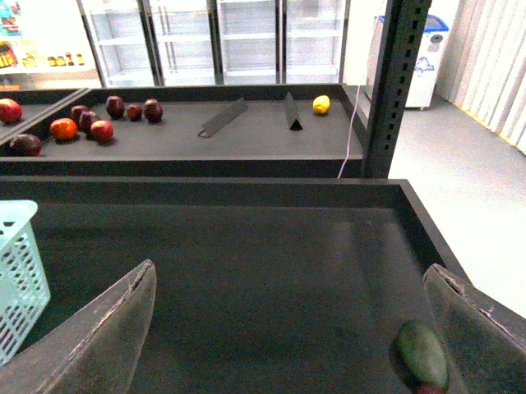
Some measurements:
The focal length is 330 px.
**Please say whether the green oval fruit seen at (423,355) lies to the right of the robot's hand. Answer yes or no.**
yes

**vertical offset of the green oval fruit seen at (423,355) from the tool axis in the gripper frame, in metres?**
0.328m down

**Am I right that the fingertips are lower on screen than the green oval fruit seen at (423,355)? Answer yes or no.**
no

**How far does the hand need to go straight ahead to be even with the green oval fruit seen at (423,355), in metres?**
0.197m

